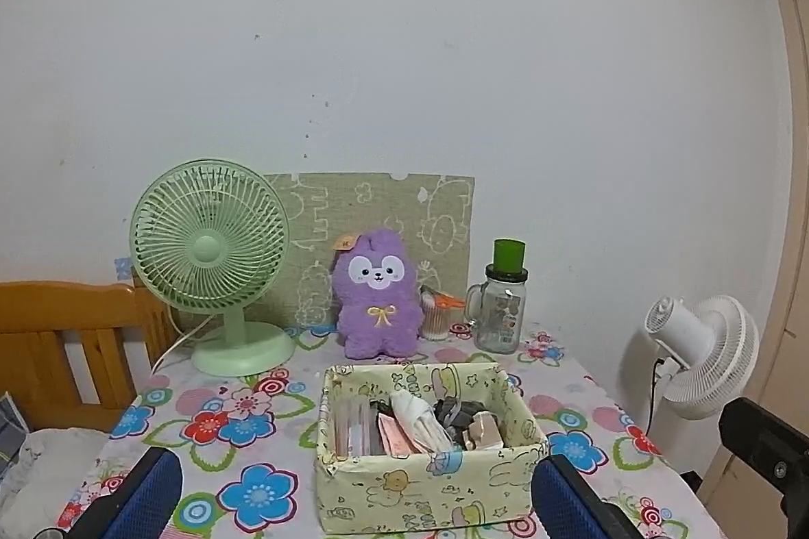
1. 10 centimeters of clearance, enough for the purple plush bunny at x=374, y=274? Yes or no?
no
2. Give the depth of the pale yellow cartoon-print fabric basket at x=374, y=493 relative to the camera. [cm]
around 32.5 centimeters
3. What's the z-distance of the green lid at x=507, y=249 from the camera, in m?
around 0.630 meters
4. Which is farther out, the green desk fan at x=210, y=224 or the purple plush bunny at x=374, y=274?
the purple plush bunny
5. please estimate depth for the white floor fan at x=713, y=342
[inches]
around 25.4 inches
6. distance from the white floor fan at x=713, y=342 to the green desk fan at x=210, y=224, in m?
around 0.956 meters
